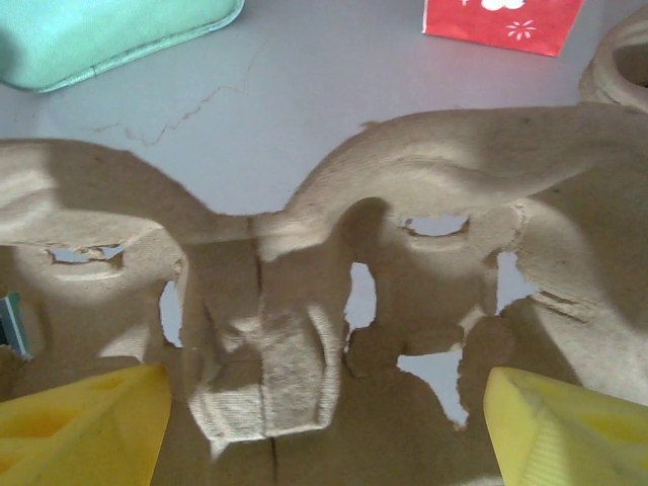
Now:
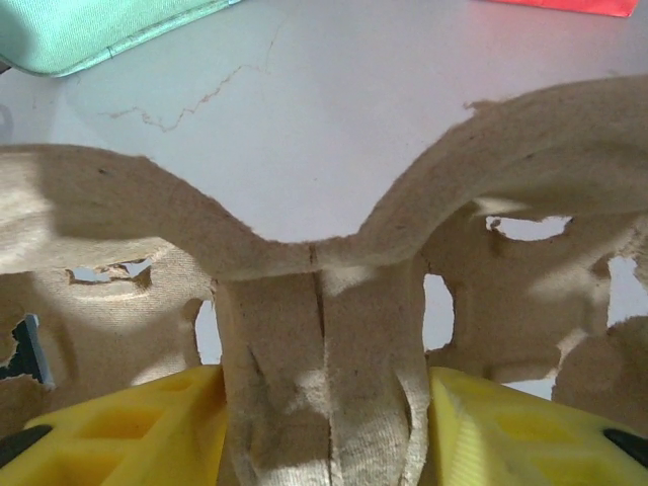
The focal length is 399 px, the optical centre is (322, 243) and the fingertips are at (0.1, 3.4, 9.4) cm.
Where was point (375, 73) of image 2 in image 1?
[343, 96]
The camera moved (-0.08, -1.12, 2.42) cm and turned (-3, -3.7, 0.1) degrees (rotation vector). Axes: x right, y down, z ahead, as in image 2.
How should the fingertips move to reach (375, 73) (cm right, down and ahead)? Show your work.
Match in image 1: (343, 96)
Lens distortion: small
Corrected for the turn = (343, 96) rotated by (3, 3.7, -0.1) degrees = (369, 71)
Shift in x = 369 - 375 = -6 px, too small to triangulate
Estimated depth: about 30.1 cm
Right of the camera = (x - centre x) * depth / focal length = (375 - 322) * 30.1 / 399 = 4.0 cm
Down from the camera = (y - centre y) * depth / focal length = (73 - 243) * 30.1 / 399 = -12.8 cm
From the fingertips = (right, down, depth) - fingertips = (4.0, -12.8, 30.1) - (0.1, 3.4, 9.4) = (3.9, -16.2, 20.7) cm
Is that point where the fingertips would close? no
